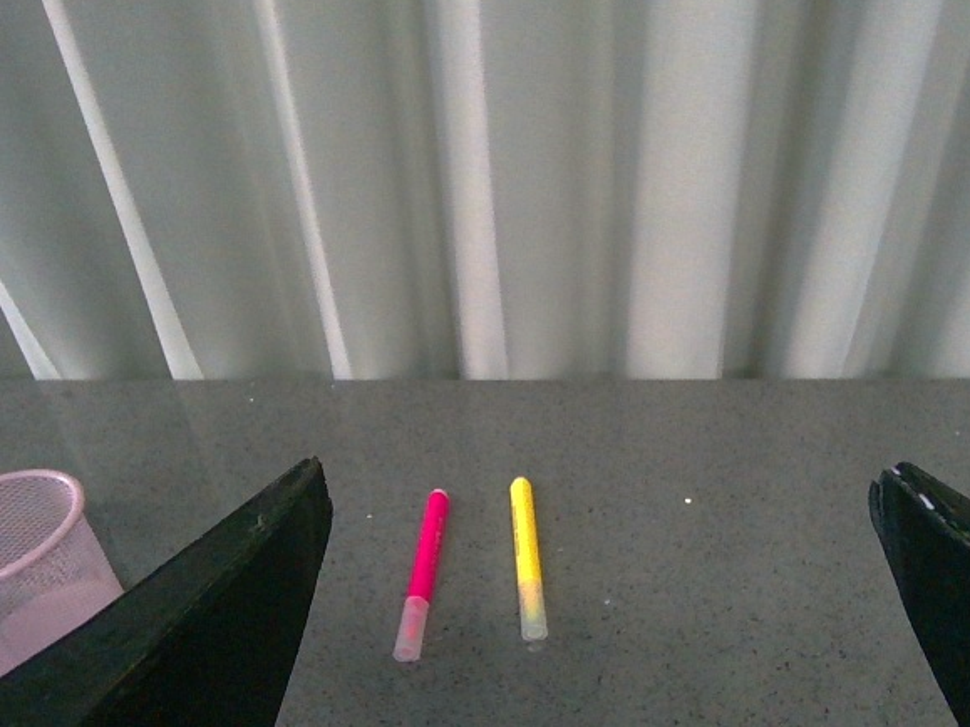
gripper cam: up or down to line up with the cup seen at (57, 577)?
(a) down (b) up
(a)

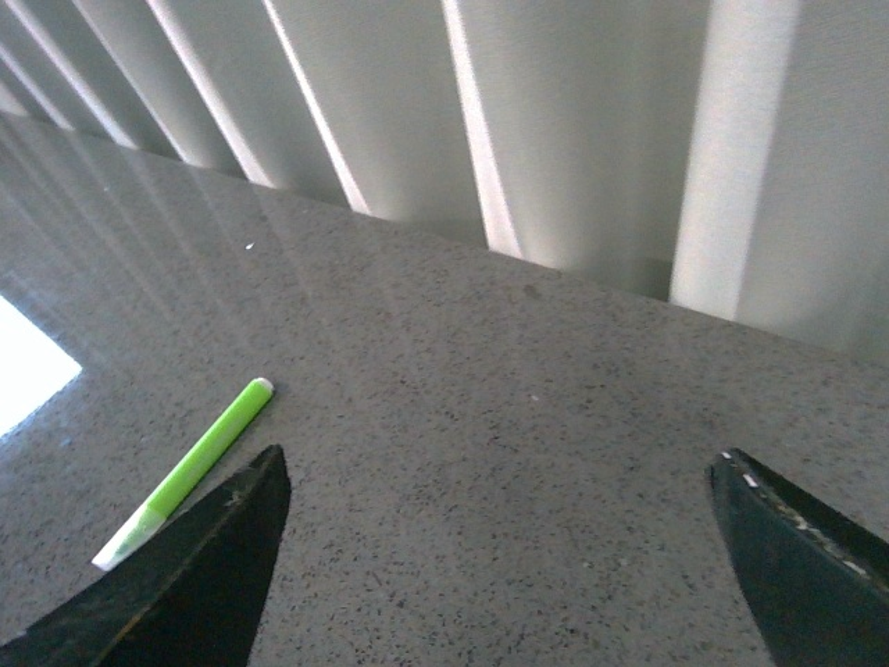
gripper cam: up or down to line up with the green marker seen at (184, 478)?
(a) up (b) down
(b)

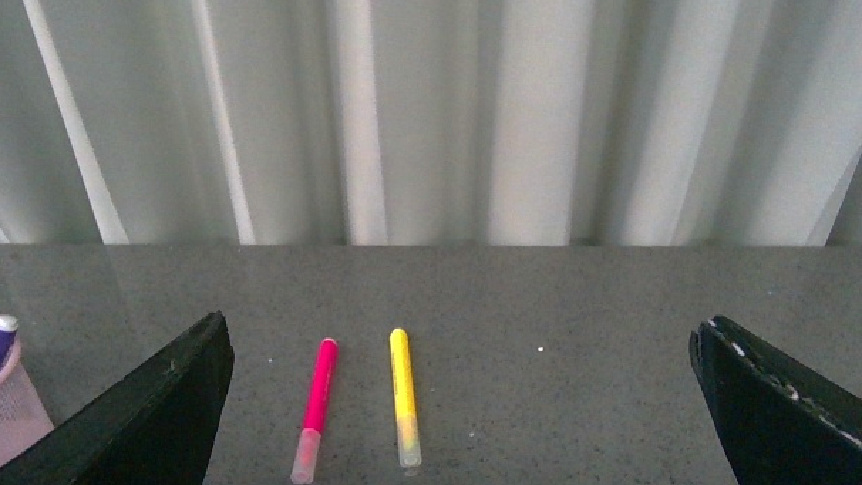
gripper cam: up or down to line up with the yellow marker seen at (401, 373)?
(a) down (b) up
(a)

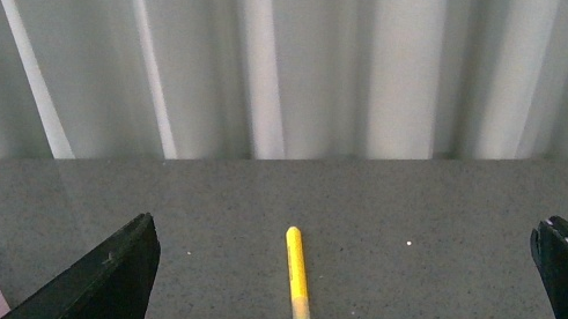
gripper cam: up or down to line up with the yellow marker seen at (296, 268)?
(a) up (b) down
(b)

